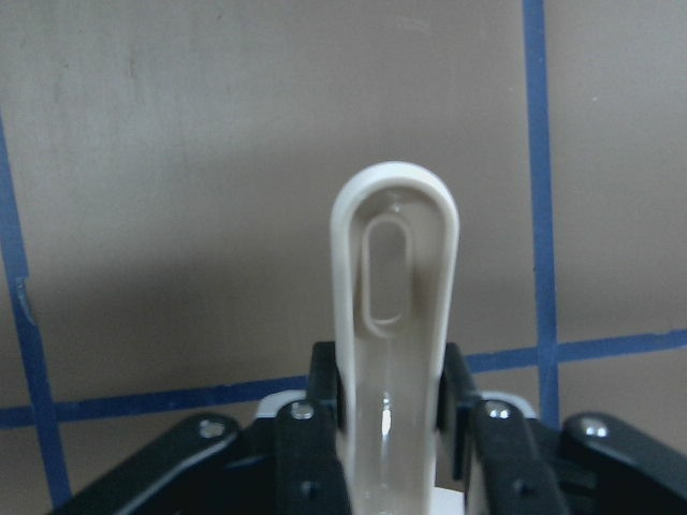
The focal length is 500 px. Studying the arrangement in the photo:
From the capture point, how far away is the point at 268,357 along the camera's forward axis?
0.234 m

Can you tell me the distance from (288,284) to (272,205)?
3.7cm

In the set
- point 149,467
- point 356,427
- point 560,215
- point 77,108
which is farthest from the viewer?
point 560,215

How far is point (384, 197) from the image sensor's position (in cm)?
13.3

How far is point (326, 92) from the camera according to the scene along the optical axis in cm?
22.0

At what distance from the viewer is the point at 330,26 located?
0.714 feet

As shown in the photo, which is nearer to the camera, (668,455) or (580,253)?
(668,455)

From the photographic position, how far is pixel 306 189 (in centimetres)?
22.3

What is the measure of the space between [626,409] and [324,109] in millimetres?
211

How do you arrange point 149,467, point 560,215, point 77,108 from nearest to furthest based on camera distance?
point 149,467
point 77,108
point 560,215

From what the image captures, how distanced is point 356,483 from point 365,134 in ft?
0.467

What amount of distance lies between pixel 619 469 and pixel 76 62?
0.785ft

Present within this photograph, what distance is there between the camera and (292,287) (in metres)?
0.230

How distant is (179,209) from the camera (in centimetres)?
22.0

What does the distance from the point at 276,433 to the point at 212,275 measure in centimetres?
13.6

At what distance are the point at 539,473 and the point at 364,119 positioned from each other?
170mm

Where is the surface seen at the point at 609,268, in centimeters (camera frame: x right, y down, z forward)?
(12.5, 0.6, 23.7)

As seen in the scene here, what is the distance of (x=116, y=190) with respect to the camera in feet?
0.712

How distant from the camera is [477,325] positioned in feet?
0.774

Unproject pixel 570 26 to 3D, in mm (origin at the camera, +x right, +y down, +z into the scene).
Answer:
(101, -104, 225)

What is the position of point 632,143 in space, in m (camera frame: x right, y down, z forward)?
(0.133, -0.053, 0.231)

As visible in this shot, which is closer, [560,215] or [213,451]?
[213,451]

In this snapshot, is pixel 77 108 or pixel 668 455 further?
pixel 77 108
